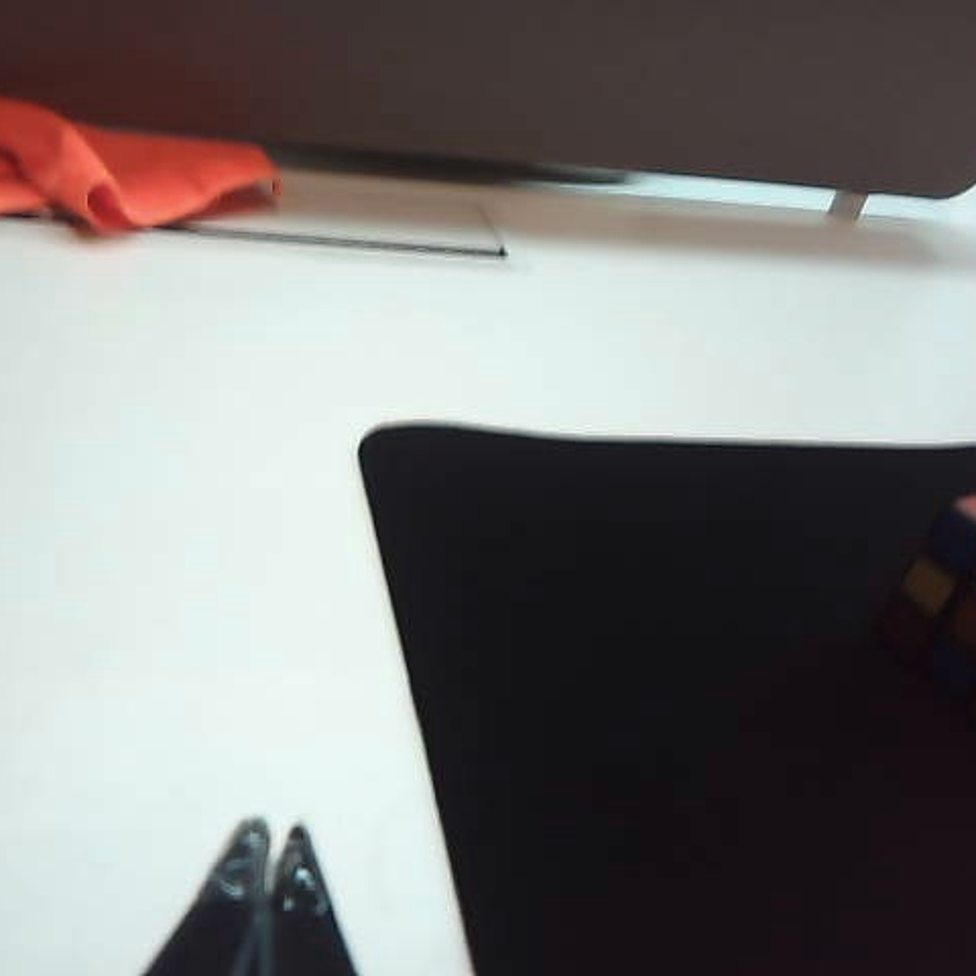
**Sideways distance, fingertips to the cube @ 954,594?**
Right: 19.8 cm.

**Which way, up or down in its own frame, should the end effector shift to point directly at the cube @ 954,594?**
Down.

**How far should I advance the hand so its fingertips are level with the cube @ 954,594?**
Approx. 18.3 cm.

